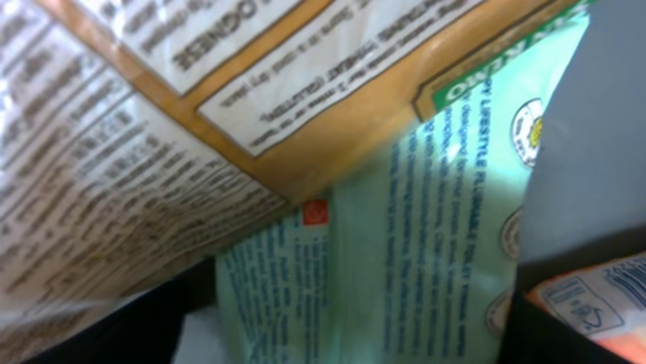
Input: Please determine the vector pointing from the gripper's fingertips to the packet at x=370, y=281, with components in cm along the camera axes (x right, y down, z forward).
Output: [1.0, -1.5, -3.1]
Input: Estimate the barcode's position minus the fingertip point, component-wise along the camera axes x right, y down, z forward, in cm.
Output: [7.8, -1.1, -1.3]
